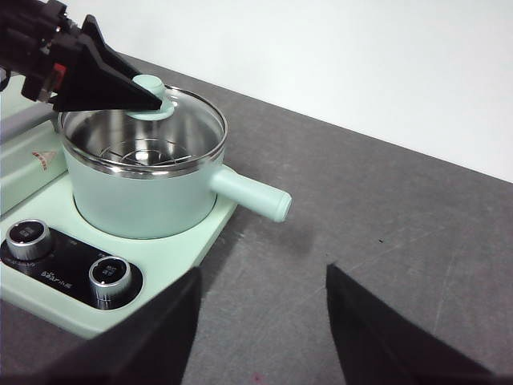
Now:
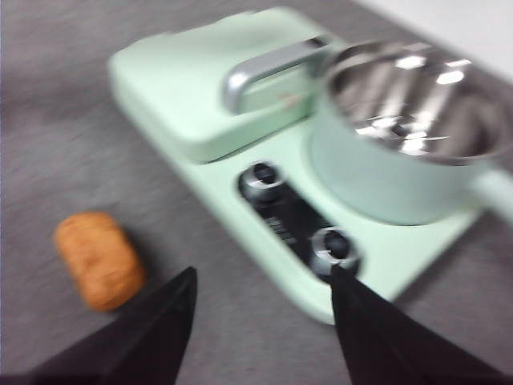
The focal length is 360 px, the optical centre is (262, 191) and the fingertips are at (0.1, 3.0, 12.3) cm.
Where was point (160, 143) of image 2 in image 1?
out of view
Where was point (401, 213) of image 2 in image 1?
[165, 225]
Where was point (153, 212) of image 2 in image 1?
out of view
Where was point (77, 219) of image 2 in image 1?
out of view
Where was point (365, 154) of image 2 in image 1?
[119, 186]
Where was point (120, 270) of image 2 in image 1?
out of view
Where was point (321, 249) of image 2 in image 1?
[98, 279]
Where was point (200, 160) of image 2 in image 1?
out of view
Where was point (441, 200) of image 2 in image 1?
[192, 204]
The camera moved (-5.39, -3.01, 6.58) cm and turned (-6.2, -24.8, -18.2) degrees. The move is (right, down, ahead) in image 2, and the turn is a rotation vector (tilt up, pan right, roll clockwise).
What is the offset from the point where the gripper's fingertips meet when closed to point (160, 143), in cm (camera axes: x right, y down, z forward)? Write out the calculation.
In image 1: out of view, so can't triangulate
Depth by eye ≈ 35.3 cm
Right of the camera = (x − centre x) × depth ÷ focal length = (160 − 262) × 35.3 ÷ 360 = -10.0 cm
Down from the camera = (y − centre y) × depth ÷ focal length = (143 − 191) × 35.3 ÷ 360 = -4.7 cm
Offset = (right, down, depth) − fingertips = (-10.0, -4.7, 35.3) − (0.1, 3.0, 12.3) = (-10.1, -7.7, 23.0) cm
Between the fingers? no
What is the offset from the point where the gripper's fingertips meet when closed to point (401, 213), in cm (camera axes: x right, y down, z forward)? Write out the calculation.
In image 1: (165, 225)
Lens distortion: small
Without the rotation = (165, 225) rotated by (6.2, 24.8, 18.2) degrees = (322, 179)
Disparity in x = 322 − 401 = -79 px
Pixels from centre = 322 − 262 = 60 px
Depth = (focal length × move right − pixels from centre × move ahead) ÷ disparity = (360 × (-5.39) − 60 × 6.58) ÷ (-79) = (-1940.4 − 394.8) ÷ (-79) = -2335.2 ÷ (-79) = 29.6 cm
Right of the camera = (x − centre x) × depth ÷ focal length = (401 − 262) × 29.6 ÷ 360 = 11.4 cm
Down from the camera = (y − centre y) × depth ÷ focal length = (213 − 191) × 29.6 ÷ 360 = 1.8 cm
Offset = (right, down, depth) − fingertips = (11.4, 1.8, 29.6) − (0.1, 3.0, 12.3) = (11.3, -1.2, 17.3) cm
Between the fingers? no
